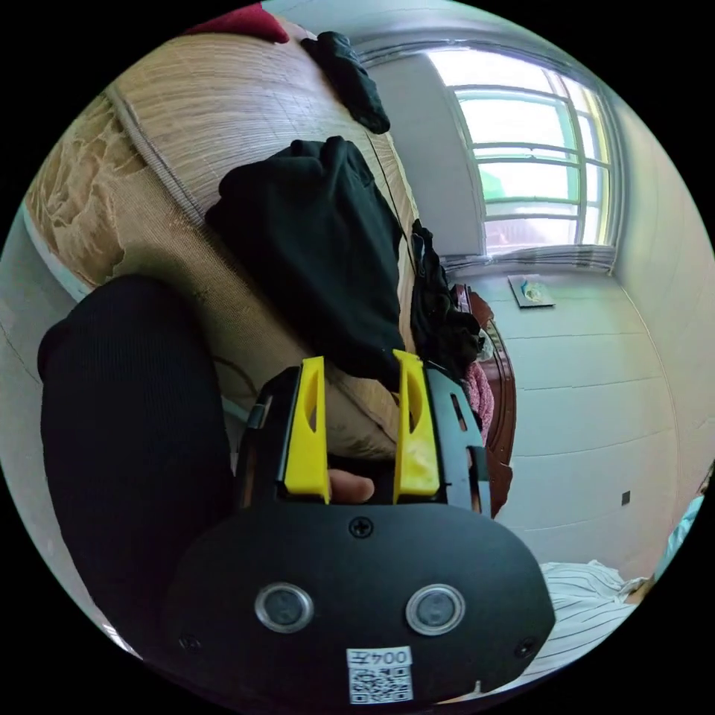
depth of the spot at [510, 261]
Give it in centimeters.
210.8 centimeters

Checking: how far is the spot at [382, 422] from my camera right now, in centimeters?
40.7 centimeters

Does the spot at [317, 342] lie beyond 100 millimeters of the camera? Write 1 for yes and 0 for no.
1

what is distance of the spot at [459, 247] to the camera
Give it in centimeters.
225.1 centimeters

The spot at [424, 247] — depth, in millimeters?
953 millimeters

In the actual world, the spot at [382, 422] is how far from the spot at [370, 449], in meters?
0.125 meters

